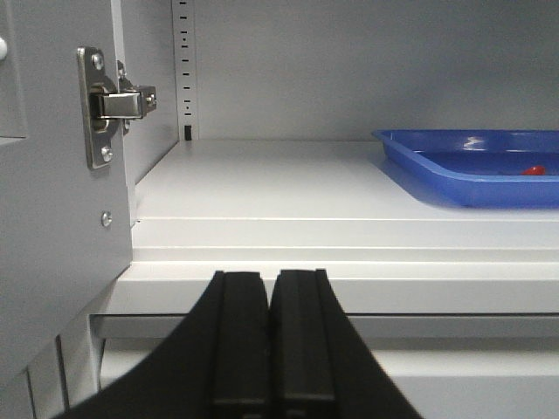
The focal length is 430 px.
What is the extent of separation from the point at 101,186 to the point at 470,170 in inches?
16.08

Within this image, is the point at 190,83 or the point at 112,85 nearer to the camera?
the point at 112,85

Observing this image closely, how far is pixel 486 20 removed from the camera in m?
0.649

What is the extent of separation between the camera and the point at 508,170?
0.496 m

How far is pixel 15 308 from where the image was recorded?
16.7cm

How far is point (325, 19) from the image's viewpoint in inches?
25.29

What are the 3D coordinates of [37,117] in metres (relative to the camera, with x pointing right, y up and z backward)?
(-0.095, 0.030, -0.176)

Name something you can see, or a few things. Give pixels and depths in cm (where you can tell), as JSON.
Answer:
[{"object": "metal hinge", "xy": [109, 105], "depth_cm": 22.8}, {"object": "red spoon", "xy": [533, 170]}, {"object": "tray", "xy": [463, 167]}]

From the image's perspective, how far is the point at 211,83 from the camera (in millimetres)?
663

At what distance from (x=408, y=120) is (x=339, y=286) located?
0.486m

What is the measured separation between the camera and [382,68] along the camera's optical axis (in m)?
0.664

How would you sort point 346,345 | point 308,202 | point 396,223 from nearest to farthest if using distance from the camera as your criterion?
point 346,345, point 396,223, point 308,202

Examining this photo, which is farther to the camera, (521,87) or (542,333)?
(521,87)

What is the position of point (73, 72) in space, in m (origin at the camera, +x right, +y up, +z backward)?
(-0.093, 0.056, -0.204)

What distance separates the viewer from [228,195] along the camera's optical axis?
0.401 m

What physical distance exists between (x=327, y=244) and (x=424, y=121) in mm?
466

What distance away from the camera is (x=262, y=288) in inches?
4.11

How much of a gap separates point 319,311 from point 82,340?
0.222 meters
